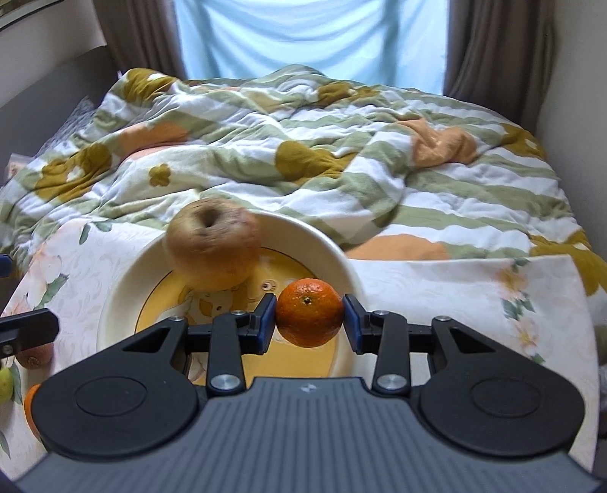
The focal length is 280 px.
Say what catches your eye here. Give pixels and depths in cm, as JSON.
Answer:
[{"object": "small orange mandarin", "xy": [308, 312], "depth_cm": 11.9}, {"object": "bowl", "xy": [117, 292], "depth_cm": 18.7}, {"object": "apple", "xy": [212, 245], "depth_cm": 17.4}]

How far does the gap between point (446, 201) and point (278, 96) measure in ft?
2.056

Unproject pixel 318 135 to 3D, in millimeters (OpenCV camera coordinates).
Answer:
(31, -264, 723)

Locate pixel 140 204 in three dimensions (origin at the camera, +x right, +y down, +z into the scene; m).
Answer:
(-0.400, -0.074, 0.593)

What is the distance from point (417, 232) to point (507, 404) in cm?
45.5

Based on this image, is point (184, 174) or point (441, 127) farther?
point (441, 127)

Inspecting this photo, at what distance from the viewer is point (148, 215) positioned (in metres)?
0.574

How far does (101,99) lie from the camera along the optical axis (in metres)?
1.063

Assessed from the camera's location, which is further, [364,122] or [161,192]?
[364,122]

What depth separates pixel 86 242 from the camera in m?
0.273

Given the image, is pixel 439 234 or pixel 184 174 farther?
pixel 184 174

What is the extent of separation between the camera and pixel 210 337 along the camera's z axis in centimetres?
8.7

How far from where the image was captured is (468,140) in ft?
2.060

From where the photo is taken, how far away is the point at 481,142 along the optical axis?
25.37 inches

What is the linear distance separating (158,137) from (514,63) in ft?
4.382

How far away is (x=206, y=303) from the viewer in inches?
8.21

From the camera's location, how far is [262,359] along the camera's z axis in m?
0.178

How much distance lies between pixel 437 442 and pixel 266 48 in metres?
1.471
